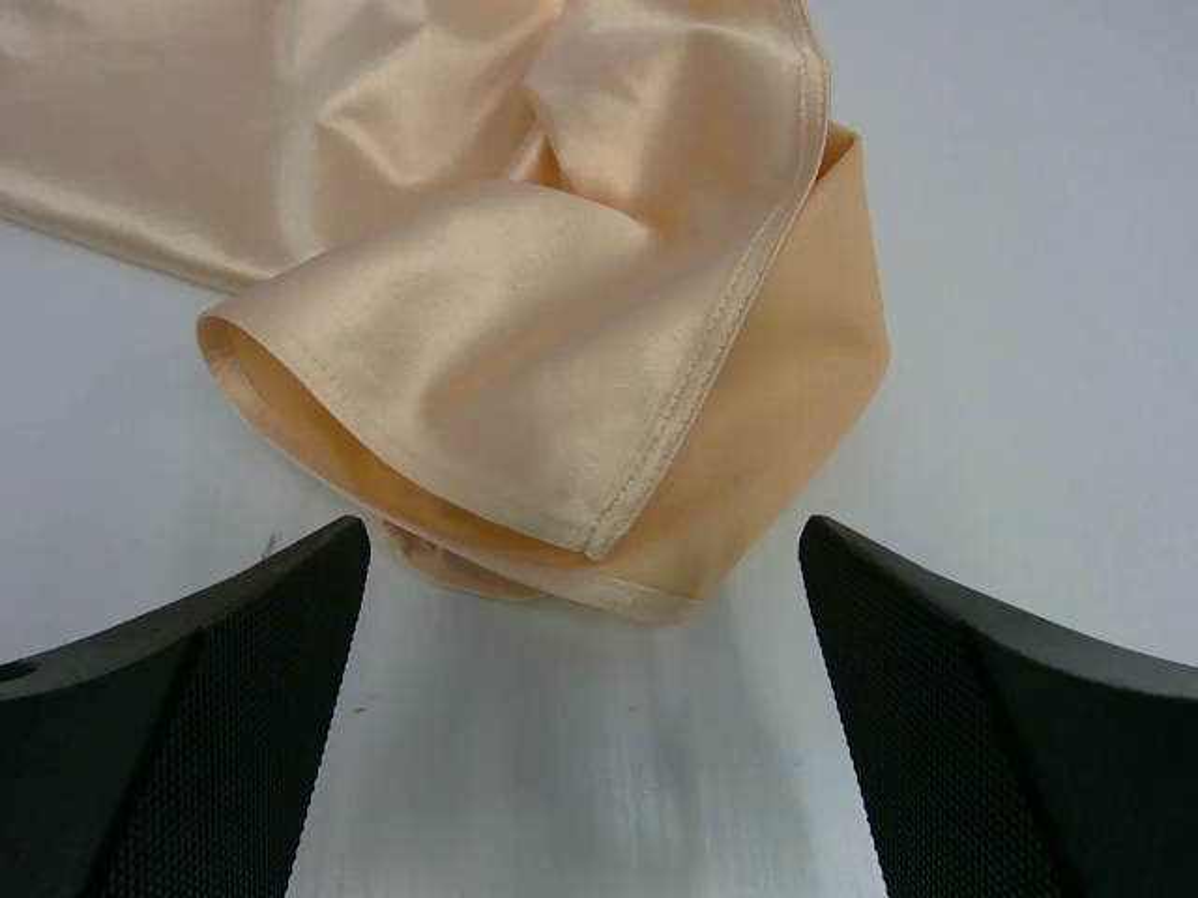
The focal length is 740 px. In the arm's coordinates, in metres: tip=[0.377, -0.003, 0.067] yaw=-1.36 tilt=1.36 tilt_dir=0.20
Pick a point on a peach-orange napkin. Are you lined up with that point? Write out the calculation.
Peach-orange napkin: at (526, 318)
Spot straight below the gripper: (579, 600)
Offset right in the image ~ -0.015 m
Offset up in the image ~ 0.074 m
Image right, in the arm's axes = (cos(yaw), sin(yaw)) = (cos(-1.36), sin(-1.36)) = (0.209, -0.978)
Image up, in the arm's axes = (-sin(yaw), cos(yaw)) = (0.978, 0.209)
Move = offset right * image right + offset up * image up = -0.015 * (0.209, -0.978) + 0.074 * (0.978, 0.209) = (0.069, 0.030) m
New position = tip + move = (0.377, -0.003) + (0.069, 0.030) = (0.446, 0.027) m
Distance to move = sqrt(0.069**2 + 0.030**2) = 0.075 m
Lined up (within 0.02 m)? 0.075 >= 0.02, so no
